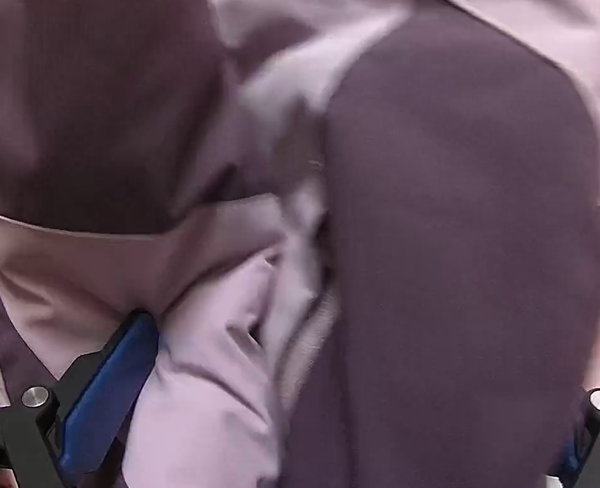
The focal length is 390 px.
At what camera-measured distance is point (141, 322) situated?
10.7cm

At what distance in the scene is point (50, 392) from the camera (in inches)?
2.71

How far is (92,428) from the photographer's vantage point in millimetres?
73

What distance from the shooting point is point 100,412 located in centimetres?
7.8

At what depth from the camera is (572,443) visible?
0.06 m

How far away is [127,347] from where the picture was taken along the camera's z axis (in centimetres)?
9.6

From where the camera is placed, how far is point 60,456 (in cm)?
5.8

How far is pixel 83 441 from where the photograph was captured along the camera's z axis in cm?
6.8

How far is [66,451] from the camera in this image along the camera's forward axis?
0.06 meters
